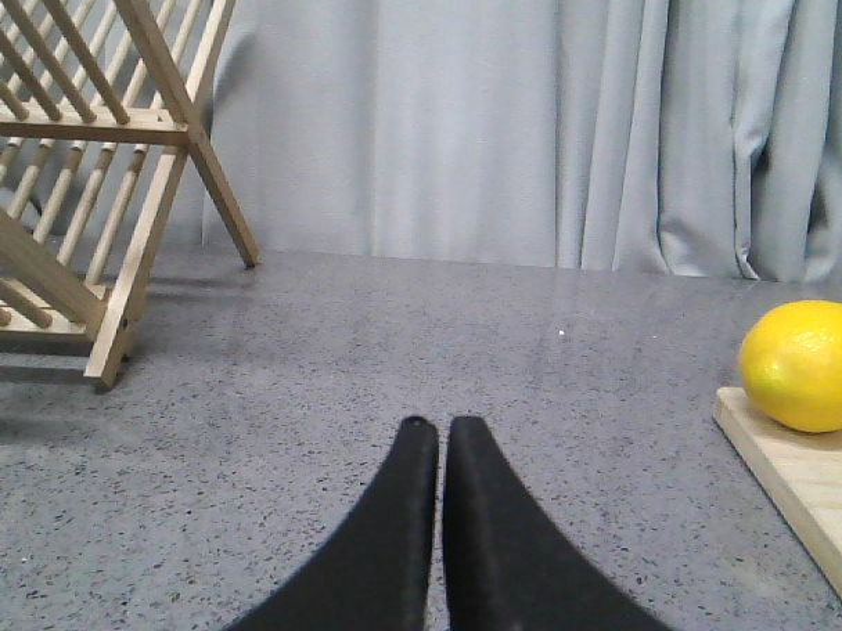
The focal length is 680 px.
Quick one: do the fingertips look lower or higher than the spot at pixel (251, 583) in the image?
In the image, the fingertips appear higher than the spot at pixel (251, 583).

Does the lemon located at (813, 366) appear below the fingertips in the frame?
No.

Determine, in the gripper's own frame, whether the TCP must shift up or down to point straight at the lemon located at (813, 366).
Go down.

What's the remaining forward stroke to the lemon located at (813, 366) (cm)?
Roughly 19 centimetres ahead of the tips.

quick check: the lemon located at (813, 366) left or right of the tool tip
Right, as far as I can tell.

